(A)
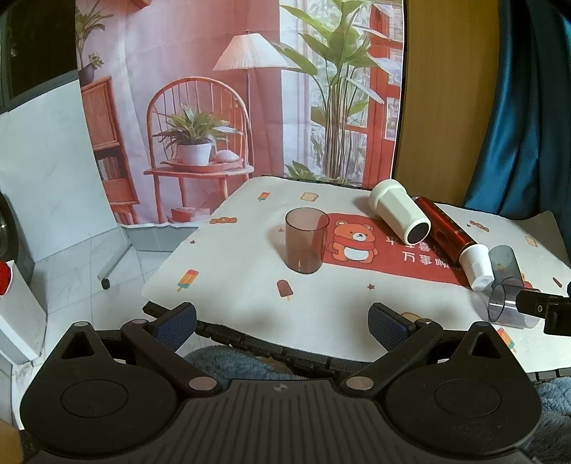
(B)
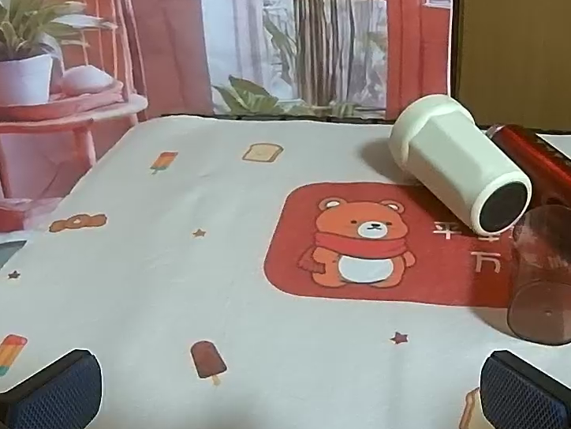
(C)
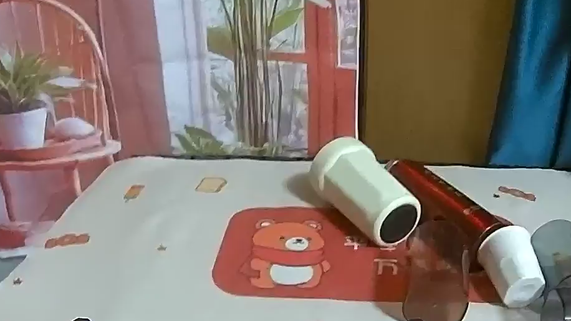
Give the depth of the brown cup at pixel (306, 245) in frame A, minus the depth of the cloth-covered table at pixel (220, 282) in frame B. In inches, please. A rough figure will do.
-3 inches.
